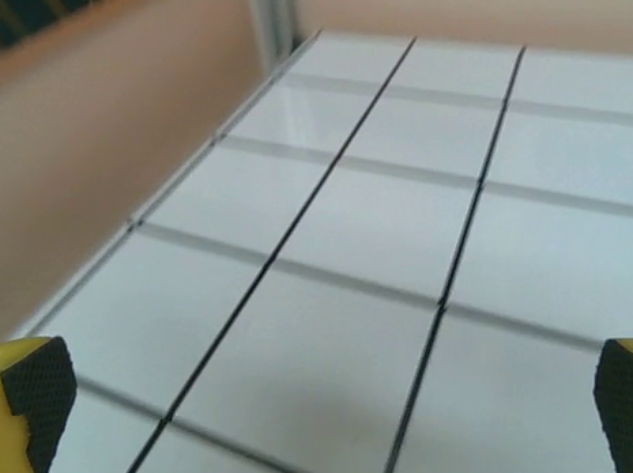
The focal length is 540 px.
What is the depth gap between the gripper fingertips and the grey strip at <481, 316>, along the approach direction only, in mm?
137
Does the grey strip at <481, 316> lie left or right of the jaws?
right
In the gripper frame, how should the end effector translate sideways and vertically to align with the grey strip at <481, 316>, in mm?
right: 75, down: 111
